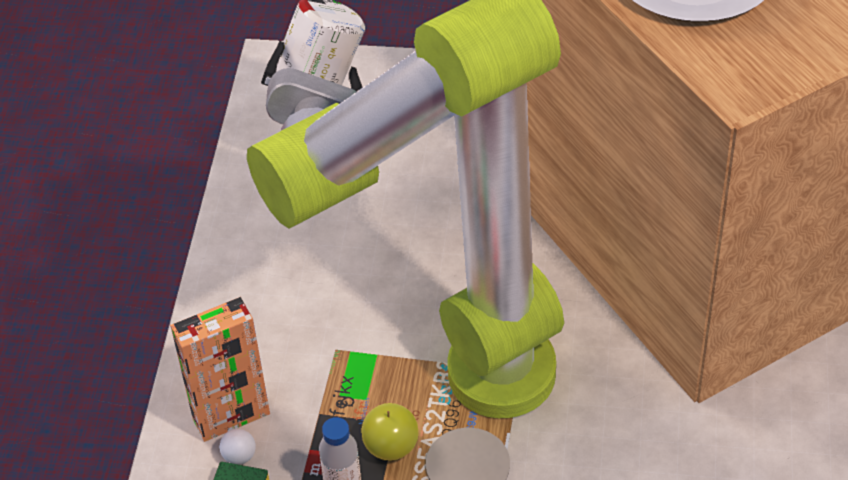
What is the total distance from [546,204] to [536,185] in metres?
0.028

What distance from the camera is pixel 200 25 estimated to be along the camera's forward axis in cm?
398.8

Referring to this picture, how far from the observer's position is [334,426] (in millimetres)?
2018

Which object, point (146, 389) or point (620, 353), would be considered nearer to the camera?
point (620, 353)

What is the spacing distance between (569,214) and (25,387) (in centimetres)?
147.0

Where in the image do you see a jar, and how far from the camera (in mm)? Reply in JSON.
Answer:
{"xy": [322, 39], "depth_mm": 2204}

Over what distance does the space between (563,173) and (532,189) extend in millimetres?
116

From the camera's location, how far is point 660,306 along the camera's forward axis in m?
2.144

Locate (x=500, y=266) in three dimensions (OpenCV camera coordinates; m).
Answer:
(0.086, 0.030, 1.997)

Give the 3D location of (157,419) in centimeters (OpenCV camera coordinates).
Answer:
(-32.7, 22.1, 219.0)

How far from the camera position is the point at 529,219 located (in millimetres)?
1982

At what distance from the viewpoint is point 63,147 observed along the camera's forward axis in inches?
148.00

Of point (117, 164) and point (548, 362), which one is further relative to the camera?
point (117, 164)

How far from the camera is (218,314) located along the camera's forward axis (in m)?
2.047

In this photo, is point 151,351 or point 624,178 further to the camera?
point 151,351

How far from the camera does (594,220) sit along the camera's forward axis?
2207 millimetres

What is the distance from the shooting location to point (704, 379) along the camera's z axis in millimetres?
2140

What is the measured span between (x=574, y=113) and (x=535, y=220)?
28.2 centimetres

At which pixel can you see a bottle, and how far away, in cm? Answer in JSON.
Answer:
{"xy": [338, 452], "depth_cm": 202.4}
